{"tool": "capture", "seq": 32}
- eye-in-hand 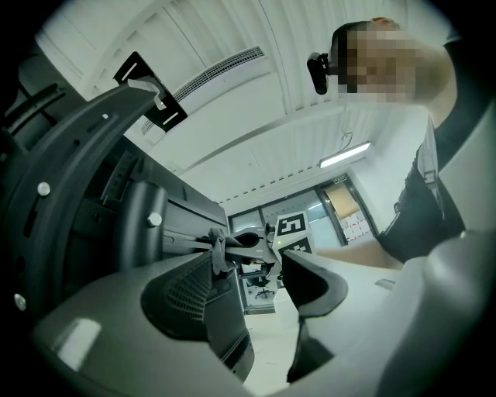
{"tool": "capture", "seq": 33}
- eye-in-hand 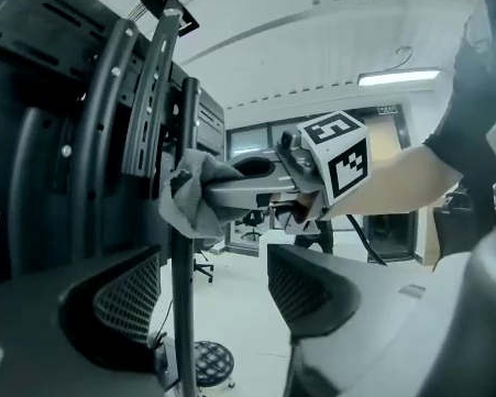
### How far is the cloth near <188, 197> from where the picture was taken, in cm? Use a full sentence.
Along the camera's viewing axis, the cloth near <188, 197> is 15.4 cm out.

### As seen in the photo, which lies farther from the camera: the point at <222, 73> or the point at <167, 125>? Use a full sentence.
As for the point at <222, 73> and the point at <167, 125>, the farther away is the point at <222, 73>.

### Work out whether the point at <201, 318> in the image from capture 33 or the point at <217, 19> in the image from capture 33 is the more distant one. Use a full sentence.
Ranking the point at <201, 318> in the image from capture 33 and the point at <217, 19> in the image from capture 33 by depth, the farther comes out as the point at <201, 318> in the image from capture 33.

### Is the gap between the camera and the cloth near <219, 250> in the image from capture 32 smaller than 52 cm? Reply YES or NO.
YES

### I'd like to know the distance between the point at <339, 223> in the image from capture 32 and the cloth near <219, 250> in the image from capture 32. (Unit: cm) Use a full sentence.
The estimated distance from the cloth near <219, 250> in the image from capture 32 to the point at <339, 223> in the image from capture 32 is 315.5 cm.

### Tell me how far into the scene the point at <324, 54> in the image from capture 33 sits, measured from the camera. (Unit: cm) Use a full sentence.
The z-distance from the camera to the point at <324, 54> in the image from capture 33 is 164.5 cm.

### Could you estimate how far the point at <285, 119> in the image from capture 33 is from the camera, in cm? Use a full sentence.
The z-distance from the camera to the point at <285, 119> in the image from capture 33 is 315.2 cm.

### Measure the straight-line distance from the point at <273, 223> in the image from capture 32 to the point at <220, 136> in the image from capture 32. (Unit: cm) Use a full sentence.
The Euclidean distance from the point at <273, 223> in the image from capture 32 to the point at <220, 136> in the image from capture 32 measures 126.3 cm.

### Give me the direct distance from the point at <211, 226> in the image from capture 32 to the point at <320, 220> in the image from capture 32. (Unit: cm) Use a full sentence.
The segment joining the point at <211, 226> in the image from capture 32 and the point at <320, 220> in the image from capture 32 has a length of 295.3 cm.

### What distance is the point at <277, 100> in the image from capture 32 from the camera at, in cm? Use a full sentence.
The range from the camera to the point at <277, 100> in the image from capture 32 is 95.0 cm.

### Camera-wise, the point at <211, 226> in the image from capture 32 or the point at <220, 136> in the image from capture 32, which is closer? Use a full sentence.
Between the point at <220, 136> in the image from capture 32 and the point at <211, 226> in the image from capture 32, the nearer to the camera turns out to be the point at <211, 226> in the image from capture 32.

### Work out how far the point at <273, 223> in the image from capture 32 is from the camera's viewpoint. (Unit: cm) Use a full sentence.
Relative to the camera, the point at <273, 223> in the image from capture 32 sits at a depth of 23.8 cm.

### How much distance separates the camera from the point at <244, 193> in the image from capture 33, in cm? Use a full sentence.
The scene depth at the point at <244, 193> in the image from capture 33 is 18.1 cm.

